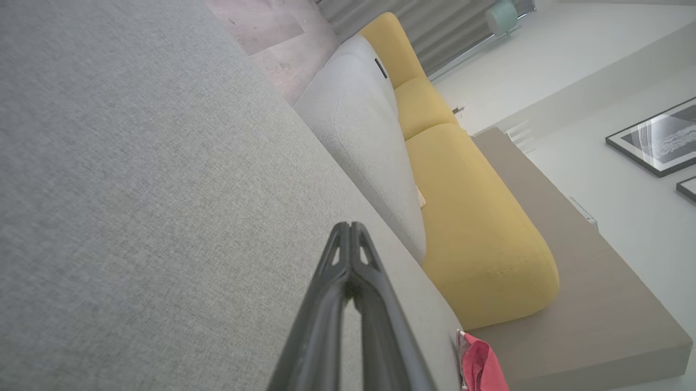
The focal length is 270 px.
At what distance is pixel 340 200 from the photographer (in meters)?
0.362

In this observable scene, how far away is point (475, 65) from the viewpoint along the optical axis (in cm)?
280.7

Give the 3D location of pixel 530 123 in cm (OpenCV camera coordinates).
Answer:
(126.7, -58.6, 181.0)

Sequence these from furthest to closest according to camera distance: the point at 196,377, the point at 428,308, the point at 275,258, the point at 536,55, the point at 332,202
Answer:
the point at 536,55 → the point at 428,308 → the point at 332,202 → the point at 275,258 → the point at 196,377

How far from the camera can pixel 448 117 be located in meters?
1.721

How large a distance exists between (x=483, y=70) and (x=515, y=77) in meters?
0.569

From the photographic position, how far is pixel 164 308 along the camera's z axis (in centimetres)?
13.7

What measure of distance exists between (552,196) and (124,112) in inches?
59.08

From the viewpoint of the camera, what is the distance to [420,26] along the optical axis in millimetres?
3168

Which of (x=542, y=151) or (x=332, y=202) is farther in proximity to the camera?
(x=542, y=151)

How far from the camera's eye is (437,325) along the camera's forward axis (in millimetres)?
481

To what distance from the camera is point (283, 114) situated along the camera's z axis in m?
0.347

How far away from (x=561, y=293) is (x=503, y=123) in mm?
1337

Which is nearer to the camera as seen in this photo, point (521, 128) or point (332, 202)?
point (332, 202)

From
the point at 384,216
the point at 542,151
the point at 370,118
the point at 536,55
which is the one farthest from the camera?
the point at 536,55

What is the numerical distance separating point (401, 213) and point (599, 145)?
160.9 centimetres

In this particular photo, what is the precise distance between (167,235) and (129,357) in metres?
0.064

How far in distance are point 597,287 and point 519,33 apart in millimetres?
3002

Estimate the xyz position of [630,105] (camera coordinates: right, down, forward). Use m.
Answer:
(1.810, -0.656, 1.600)

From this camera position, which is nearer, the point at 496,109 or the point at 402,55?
the point at 496,109

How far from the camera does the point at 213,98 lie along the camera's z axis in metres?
0.237

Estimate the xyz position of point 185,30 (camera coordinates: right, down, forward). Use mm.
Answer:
(-157, -172, 249)

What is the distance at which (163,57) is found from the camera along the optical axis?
20.8 cm
